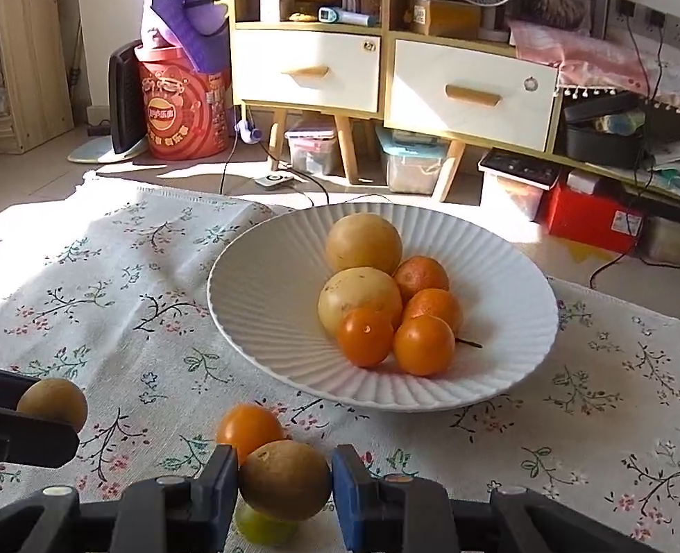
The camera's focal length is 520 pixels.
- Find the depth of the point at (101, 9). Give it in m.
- 1.499 metres
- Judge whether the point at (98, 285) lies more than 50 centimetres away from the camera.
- No
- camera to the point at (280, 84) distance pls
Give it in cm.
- 119.4 centimetres
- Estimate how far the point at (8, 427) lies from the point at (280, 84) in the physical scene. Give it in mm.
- 1180 millimetres
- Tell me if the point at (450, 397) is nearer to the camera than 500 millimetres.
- Yes
